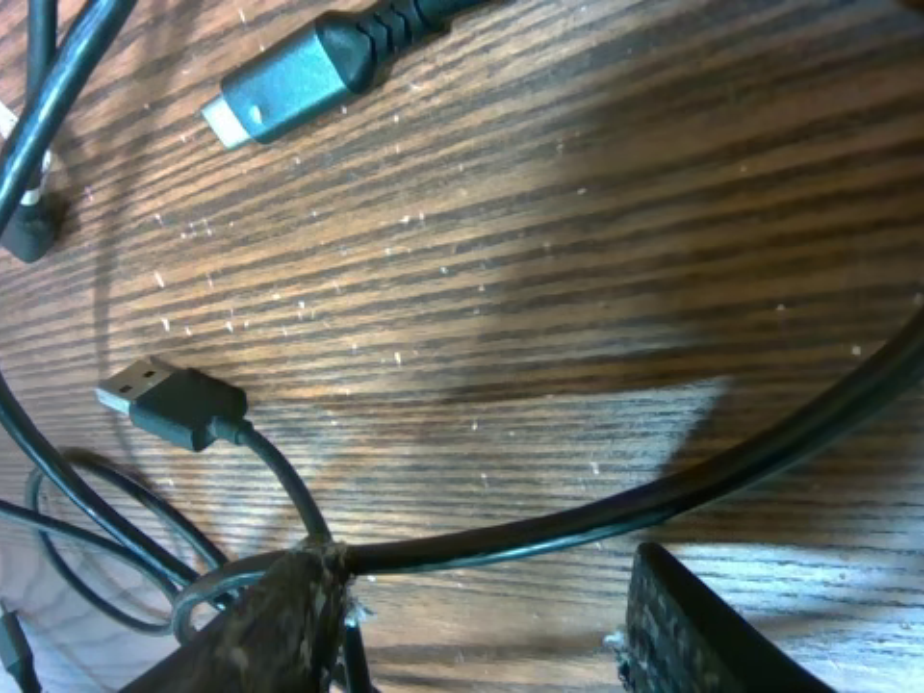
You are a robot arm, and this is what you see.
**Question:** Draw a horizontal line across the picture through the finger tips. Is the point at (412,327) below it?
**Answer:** No.

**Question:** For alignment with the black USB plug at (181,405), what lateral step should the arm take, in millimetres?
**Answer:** left: 65

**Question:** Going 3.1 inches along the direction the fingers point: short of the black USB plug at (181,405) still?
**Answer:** No.

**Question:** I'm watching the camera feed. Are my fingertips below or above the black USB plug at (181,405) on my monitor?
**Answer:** Below.

